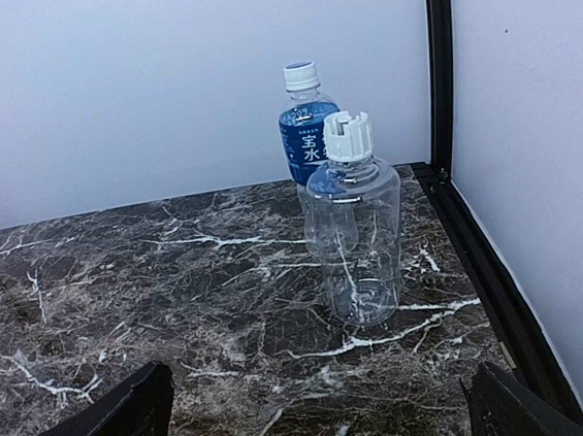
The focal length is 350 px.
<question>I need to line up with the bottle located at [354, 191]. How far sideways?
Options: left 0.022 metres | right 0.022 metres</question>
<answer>right 0.022 metres</answer>
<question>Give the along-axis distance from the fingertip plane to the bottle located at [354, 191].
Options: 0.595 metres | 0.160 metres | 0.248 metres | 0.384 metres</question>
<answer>0.160 metres</answer>
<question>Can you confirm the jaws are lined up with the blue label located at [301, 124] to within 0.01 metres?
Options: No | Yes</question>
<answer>No</answer>
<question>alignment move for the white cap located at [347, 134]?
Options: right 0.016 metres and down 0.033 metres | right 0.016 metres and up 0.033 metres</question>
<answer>right 0.016 metres and up 0.033 metres</answer>
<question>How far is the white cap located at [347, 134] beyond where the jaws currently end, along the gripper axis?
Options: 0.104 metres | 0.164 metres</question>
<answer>0.164 metres</answer>
